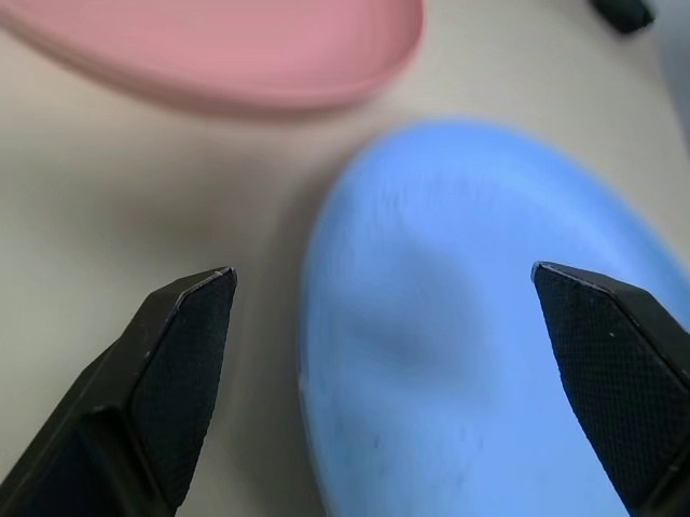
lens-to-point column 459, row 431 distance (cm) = 13.7
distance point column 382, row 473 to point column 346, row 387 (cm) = 2.5
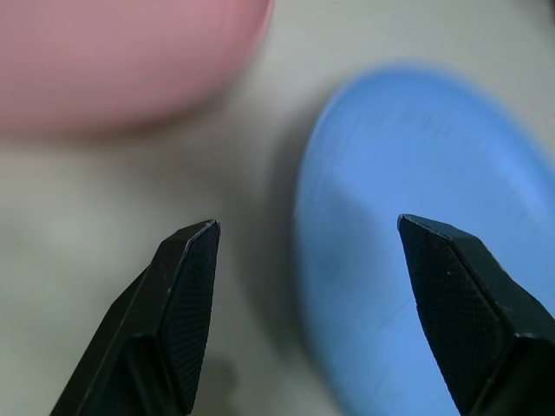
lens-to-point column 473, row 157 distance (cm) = 21.6
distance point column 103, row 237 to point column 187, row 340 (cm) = 5.4
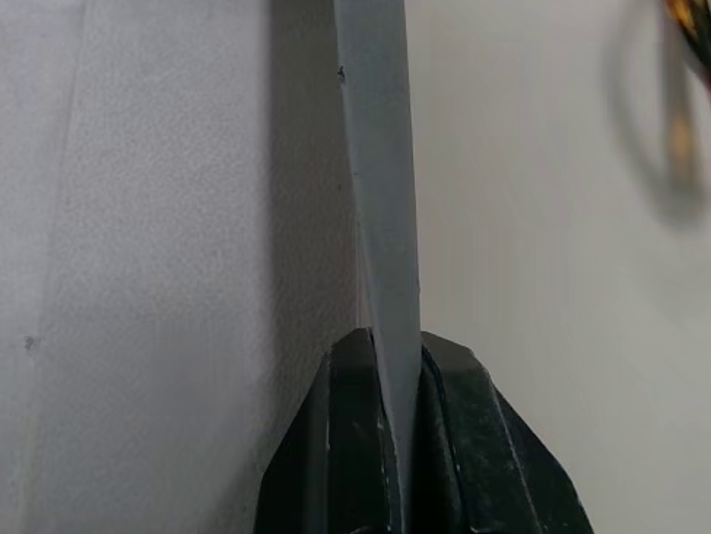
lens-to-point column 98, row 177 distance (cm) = 11.2
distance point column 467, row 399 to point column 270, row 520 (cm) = 2.7
